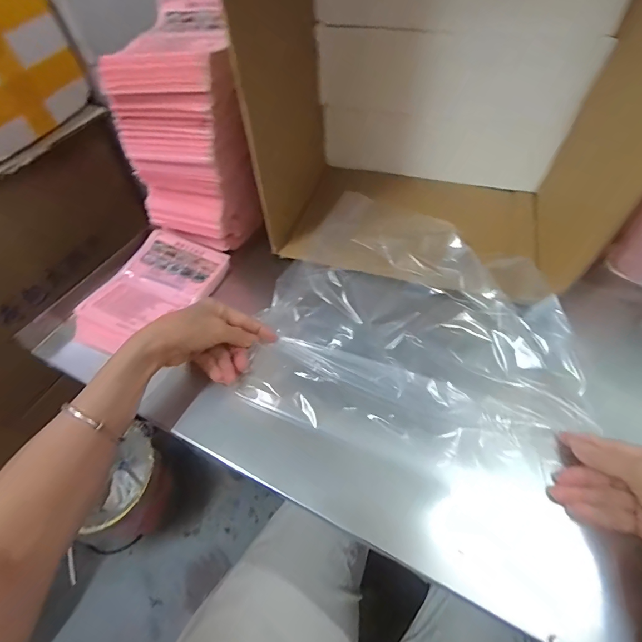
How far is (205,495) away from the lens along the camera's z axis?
0.996m

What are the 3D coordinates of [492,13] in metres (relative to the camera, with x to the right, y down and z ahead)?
(0.223, -0.400, 0.489)

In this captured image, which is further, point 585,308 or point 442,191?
point 442,191

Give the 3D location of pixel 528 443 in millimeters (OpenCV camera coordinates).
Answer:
(206, 121, 373)

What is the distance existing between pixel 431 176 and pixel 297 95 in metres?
0.279

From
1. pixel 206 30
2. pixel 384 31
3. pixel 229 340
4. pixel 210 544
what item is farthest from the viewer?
pixel 210 544

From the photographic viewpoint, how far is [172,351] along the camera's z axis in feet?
1.236

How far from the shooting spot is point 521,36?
49.6 cm

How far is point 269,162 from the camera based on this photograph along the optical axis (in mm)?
690

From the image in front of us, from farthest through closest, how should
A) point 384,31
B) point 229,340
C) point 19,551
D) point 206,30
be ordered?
point 384,31 > point 206,30 > point 229,340 > point 19,551

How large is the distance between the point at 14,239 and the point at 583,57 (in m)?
0.896

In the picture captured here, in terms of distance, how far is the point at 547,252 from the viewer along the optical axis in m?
0.532

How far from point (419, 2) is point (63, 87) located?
0.562 metres

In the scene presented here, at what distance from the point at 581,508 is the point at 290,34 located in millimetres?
741

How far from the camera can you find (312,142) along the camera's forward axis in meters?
0.734

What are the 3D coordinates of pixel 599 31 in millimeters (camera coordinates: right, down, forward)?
(341, -355, 461)

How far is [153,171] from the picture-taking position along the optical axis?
49.1cm

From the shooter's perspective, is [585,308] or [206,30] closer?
[206,30]

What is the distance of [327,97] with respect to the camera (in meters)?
0.577

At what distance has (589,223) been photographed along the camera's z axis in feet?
1.586

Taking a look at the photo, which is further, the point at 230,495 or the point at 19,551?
the point at 230,495

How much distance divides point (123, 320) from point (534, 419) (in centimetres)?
49.0

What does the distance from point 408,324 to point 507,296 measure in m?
0.133
